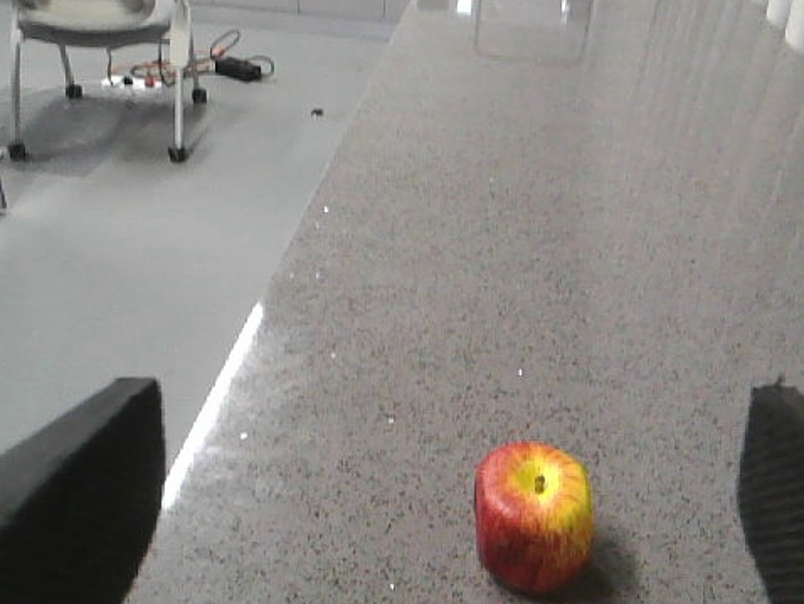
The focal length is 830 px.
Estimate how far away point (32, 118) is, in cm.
293.8
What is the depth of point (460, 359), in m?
0.633
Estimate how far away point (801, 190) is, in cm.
93.0
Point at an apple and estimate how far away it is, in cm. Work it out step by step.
Pixel: (532, 488)
Edge pixels: (476, 517), (592, 517)
Size in pixels = 592 - 476 = 116 px
Actual size: about 6.1 cm
Distance from the camera = focal length * actual size / size in pixels = 830 * 6.1 / 116 = 43.6 cm
